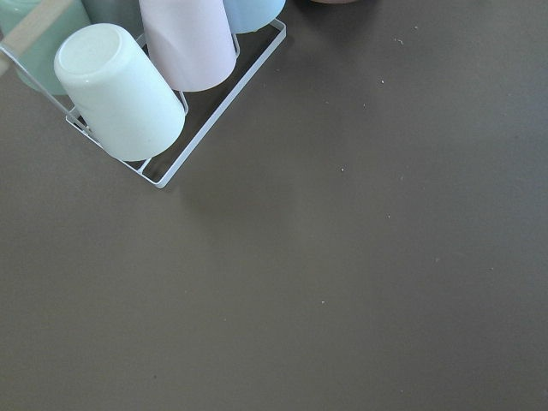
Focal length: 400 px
Please report the distance between the lens and the spot at (340, 15).
Options: 45.6 cm | 78.2 cm
45.6 cm

Estimate the distance from the camera to the spot at (234, 103).
Options: 26.5 cm | 43.4 cm
43.4 cm

Find which of the spot at (5, 40) and the spot at (191, 145) lies farther from the camera.
Options: the spot at (191, 145) | the spot at (5, 40)
the spot at (191, 145)

What is the distance between the camera and the spot at (123, 136)?
Options: 53.7 cm | 30.4 cm
30.4 cm

Q: distance between the spot at (340, 15) and the spot at (234, 103)?
Options: 16.1 cm | 9.7 cm | 26.8 cm | 44.6 cm
16.1 cm

So how far away from us is the spot at (301, 110) in this picture?
Options: 200.3 cm | 92.6 cm | 42.8 cm
42.8 cm

Find the distance between the spot at (163, 245) and the camera.
Options: 23.5 cm | 13.9 cm | 8.2 cm | 39.7 cm
39.7 cm

